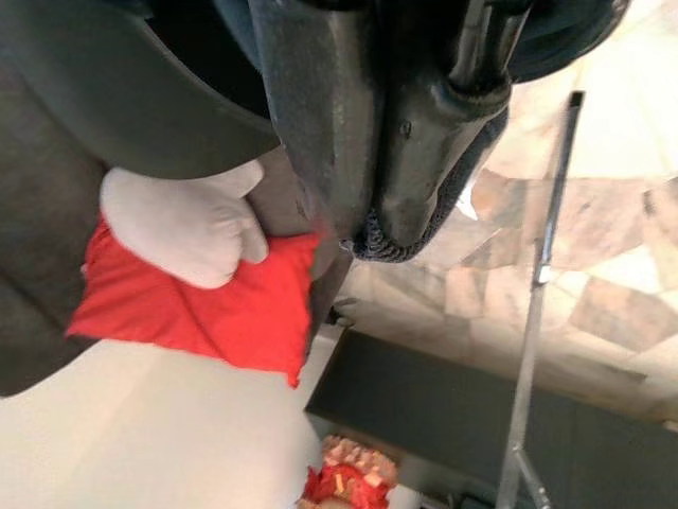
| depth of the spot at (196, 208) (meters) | 0.695 |
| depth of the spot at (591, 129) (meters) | 0.858 |
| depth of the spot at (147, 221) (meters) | 0.695 |
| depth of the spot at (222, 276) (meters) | 0.779 |
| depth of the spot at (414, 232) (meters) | 0.075 |
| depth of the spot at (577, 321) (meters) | 1.277 |
